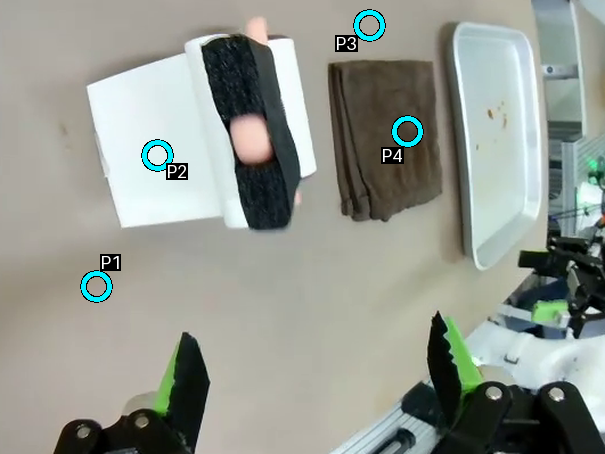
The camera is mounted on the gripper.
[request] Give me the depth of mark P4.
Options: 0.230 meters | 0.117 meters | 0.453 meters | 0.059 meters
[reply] 0.453 meters
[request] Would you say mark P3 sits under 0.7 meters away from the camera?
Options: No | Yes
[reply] Yes
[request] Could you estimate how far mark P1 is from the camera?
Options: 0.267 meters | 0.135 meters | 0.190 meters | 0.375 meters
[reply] 0.267 meters
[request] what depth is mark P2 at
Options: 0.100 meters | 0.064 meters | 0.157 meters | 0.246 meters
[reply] 0.246 meters
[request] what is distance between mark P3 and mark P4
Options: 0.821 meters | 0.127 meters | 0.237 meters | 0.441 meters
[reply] 0.127 meters
